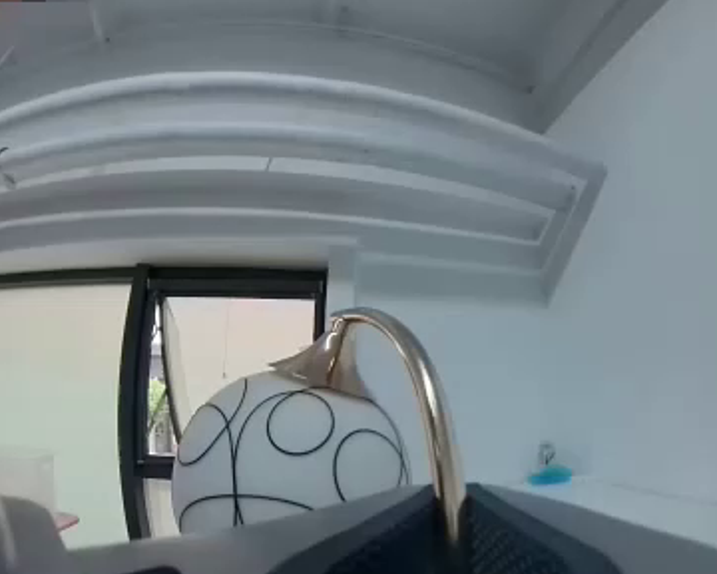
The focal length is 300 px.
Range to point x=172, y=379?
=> about 152.4 centimetres
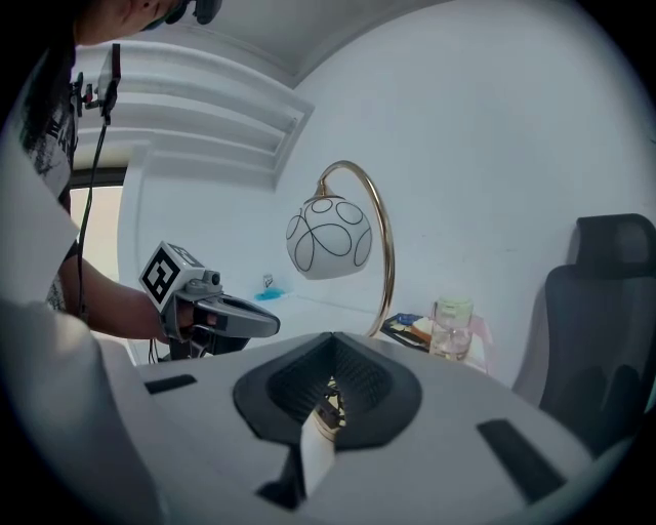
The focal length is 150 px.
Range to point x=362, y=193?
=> about 64.4 centimetres
